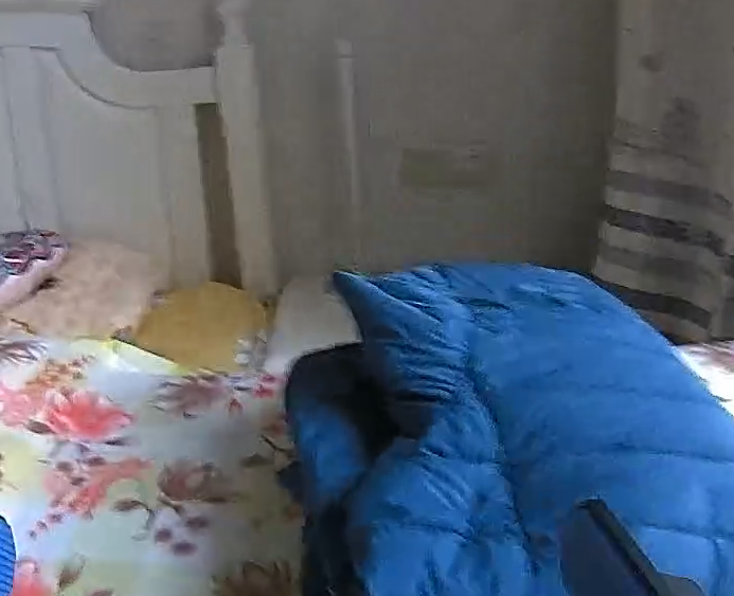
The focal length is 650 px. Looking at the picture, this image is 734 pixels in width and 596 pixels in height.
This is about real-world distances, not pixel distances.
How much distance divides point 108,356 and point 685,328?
0.848m

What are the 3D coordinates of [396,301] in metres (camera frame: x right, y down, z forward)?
(0.018, 0.002, 0.389)

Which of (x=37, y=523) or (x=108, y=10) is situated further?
(x=108, y=10)

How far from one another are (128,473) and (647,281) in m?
0.839

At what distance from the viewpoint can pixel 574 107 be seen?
1.208m

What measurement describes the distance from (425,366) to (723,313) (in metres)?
0.667

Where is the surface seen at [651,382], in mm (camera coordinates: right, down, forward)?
(163, 46, 345)

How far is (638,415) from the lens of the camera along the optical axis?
0.315 metres

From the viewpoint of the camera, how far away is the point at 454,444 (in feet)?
0.989

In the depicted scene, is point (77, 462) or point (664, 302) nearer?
point (77, 462)

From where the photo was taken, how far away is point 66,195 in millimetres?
1189

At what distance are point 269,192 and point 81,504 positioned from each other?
0.893 metres

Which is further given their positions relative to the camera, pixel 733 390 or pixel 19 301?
pixel 19 301

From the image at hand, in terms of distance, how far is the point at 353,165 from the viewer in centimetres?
122.2

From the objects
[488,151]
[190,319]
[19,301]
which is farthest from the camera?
[488,151]

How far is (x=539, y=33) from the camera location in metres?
1.152

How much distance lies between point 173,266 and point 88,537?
918 mm

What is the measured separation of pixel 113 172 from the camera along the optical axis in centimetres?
118.1

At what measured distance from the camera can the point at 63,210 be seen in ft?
3.933

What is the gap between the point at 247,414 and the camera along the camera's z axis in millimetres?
529

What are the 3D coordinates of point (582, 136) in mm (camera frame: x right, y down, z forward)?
(433, -322, 1229)

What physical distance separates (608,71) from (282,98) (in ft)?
2.106

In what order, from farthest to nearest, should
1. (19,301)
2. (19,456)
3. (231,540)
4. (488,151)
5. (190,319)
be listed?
(488,151) → (190,319) → (19,301) → (19,456) → (231,540)
